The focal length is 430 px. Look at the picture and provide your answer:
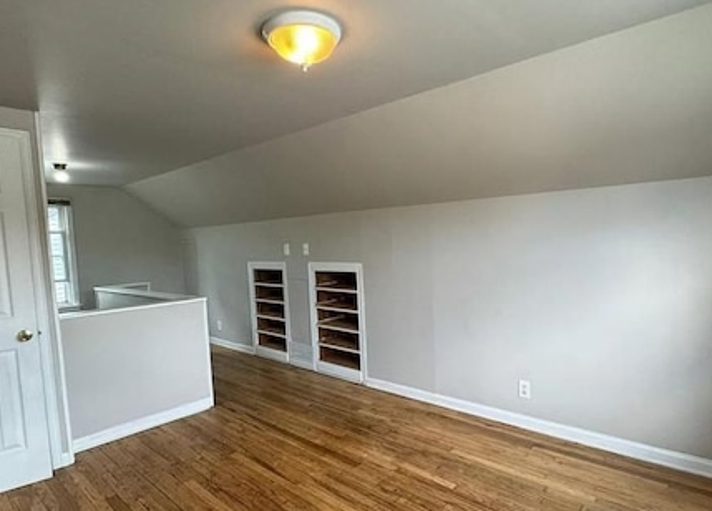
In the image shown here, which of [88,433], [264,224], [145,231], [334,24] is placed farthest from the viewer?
[145,231]

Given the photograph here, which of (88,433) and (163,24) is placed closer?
(163,24)

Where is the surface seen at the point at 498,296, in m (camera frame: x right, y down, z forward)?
(1.13, 0.33, 3.28)

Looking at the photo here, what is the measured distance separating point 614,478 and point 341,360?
2.94 meters

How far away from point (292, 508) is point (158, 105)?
101 inches

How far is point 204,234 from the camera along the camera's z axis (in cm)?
650

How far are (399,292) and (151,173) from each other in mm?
3310

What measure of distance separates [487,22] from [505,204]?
1.62 meters

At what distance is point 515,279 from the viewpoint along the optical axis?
10.4ft

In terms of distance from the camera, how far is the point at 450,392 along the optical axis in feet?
11.9

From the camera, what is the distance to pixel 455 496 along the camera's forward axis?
91.2 inches

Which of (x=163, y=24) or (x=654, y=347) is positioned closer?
(x=163, y=24)

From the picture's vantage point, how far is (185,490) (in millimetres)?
2537

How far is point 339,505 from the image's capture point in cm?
230

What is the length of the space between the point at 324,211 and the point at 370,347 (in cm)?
150

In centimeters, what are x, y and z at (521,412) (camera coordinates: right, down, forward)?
(129, 122, 316)

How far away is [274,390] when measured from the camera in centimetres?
428

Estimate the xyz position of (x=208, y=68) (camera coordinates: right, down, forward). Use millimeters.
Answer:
(-743, -940, 2305)

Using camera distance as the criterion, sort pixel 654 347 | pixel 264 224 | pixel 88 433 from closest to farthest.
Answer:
1. pixel 654 347
2. pixel 88 433
3. pixel 264 224

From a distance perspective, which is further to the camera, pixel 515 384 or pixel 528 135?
pixel 515 384

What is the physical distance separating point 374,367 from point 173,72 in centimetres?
303

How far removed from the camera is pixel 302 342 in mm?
5063

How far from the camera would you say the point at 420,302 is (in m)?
3.82
